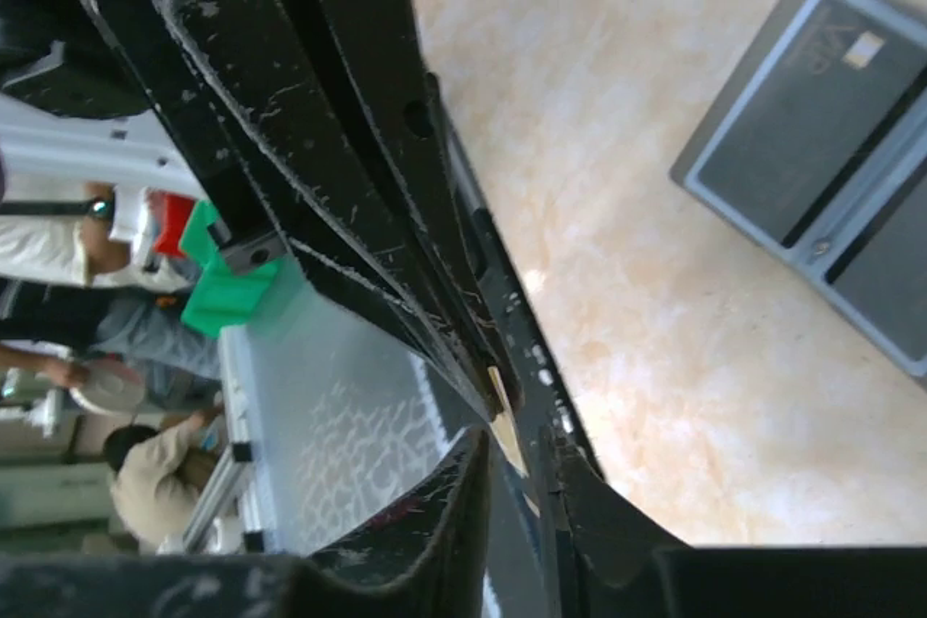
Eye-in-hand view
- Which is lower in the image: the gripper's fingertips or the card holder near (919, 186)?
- In the image, the gripper's fingertips appear lower than the card holder near (919, 186).
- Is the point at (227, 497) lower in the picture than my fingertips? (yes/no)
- Yes.
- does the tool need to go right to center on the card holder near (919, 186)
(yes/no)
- Yes
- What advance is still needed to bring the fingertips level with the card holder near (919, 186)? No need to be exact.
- The card holder near (919, 186) is 11 cm ahead.
